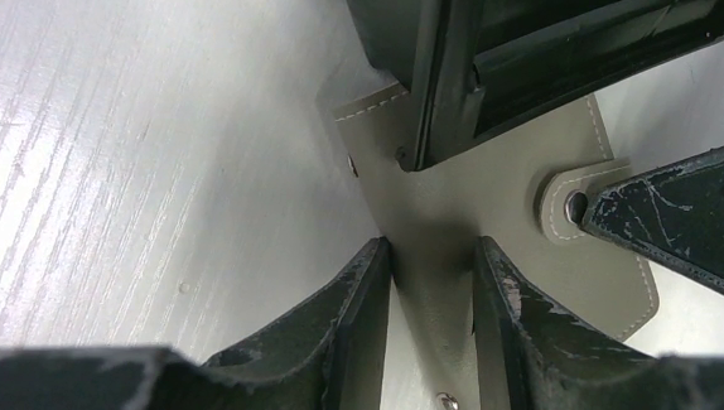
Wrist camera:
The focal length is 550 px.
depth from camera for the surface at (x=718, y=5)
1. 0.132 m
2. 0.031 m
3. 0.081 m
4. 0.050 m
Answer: 1
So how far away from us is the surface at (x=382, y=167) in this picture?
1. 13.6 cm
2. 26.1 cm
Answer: 1
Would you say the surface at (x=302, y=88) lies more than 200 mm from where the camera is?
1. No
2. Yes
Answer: 1
